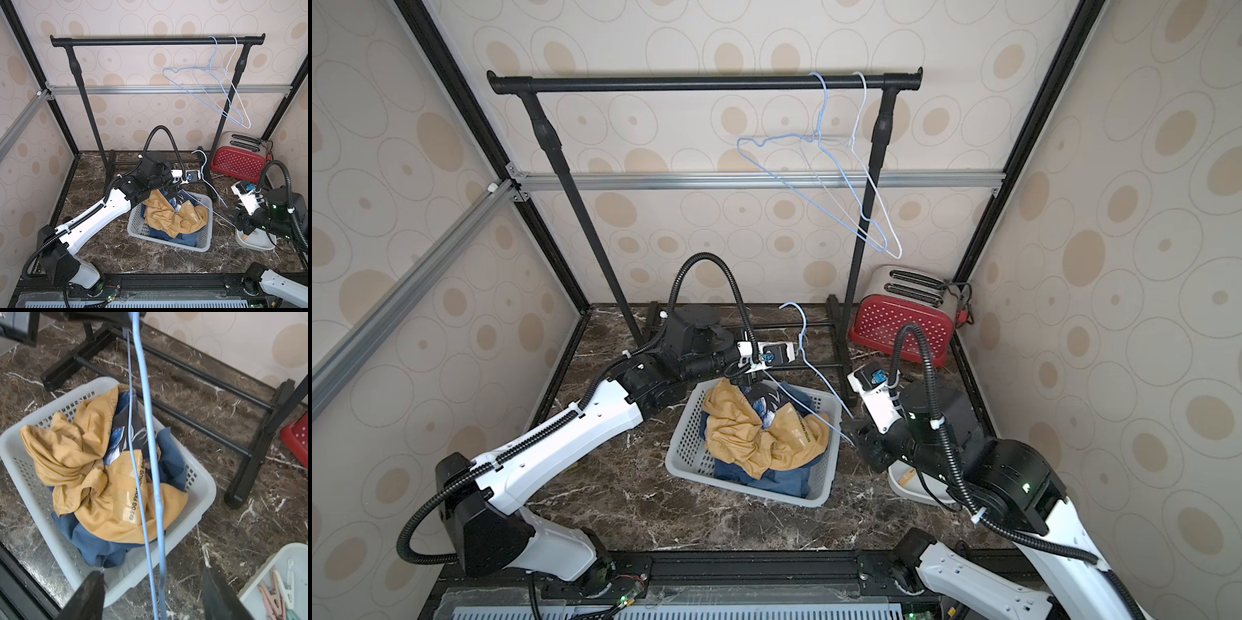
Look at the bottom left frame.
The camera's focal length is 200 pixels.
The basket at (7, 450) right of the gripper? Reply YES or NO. NO
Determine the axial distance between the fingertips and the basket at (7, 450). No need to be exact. 28 centimetres
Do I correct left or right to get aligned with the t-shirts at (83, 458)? left
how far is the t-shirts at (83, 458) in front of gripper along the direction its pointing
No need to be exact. 21 centimetres
